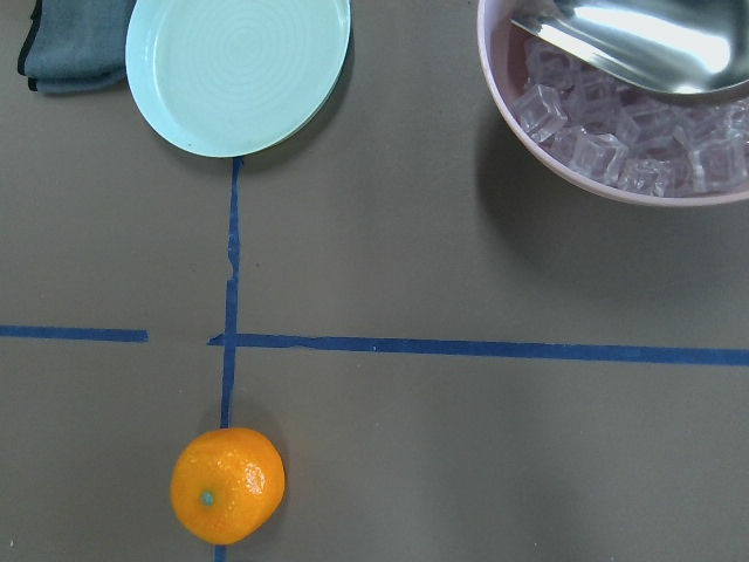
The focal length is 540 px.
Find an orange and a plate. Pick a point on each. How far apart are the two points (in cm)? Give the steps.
Orange: pixel (227, 477), depth: about 34.8 cm
Plate: pixel (229, 75), depth: about 42.6 cm
Gap across the image: about 28.9 cm
Depth gap = 42.6 - 34.8 = 7.8 cm
Distance = sqrt(gap across the image^2 + depth gap^2) = sqrt(28.9^2 + 7.8^2) = 29.9 cm
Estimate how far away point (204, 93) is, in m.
0.43
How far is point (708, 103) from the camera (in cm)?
27.4
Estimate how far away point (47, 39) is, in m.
0.46
